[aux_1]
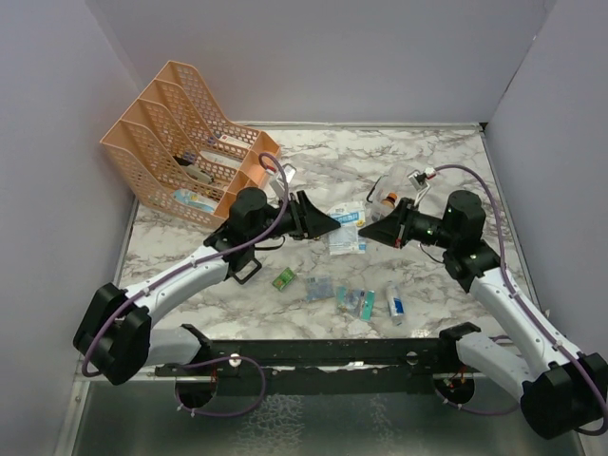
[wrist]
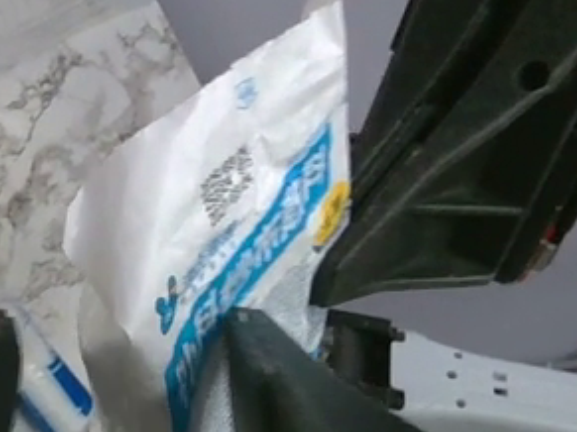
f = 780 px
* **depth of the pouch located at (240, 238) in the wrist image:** 14.7cm.
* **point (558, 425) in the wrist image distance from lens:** 48.1cm.
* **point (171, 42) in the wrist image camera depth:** 68.2cm.
